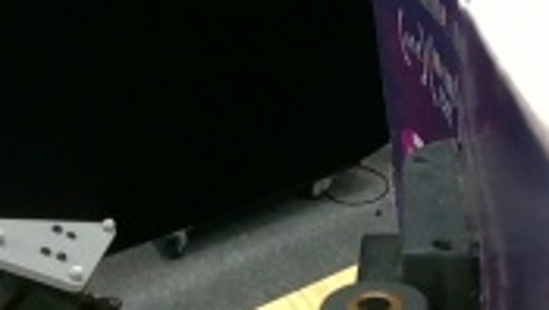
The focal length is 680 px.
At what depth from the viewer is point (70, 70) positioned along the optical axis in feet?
4.335

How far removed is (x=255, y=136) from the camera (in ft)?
5.121

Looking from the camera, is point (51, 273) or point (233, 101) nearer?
point (51, 273)

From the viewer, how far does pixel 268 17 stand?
144.7 cm

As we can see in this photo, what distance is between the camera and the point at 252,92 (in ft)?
4.959

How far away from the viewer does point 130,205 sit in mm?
1490

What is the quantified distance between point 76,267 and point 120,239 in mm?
1202

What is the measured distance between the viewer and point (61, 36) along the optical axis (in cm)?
128.8

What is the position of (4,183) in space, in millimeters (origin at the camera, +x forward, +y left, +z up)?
(1354, 470, -51)

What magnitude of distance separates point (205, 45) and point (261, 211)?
563 mm

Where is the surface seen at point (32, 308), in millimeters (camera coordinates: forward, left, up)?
(350, 109, -72)

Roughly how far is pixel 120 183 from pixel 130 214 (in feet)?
0.256

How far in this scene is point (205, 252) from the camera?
5.583 ft

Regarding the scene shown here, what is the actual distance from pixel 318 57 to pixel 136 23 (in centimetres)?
40.6

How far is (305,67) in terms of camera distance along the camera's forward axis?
154.2 centimetres

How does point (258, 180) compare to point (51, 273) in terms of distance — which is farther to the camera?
point (258, 180)
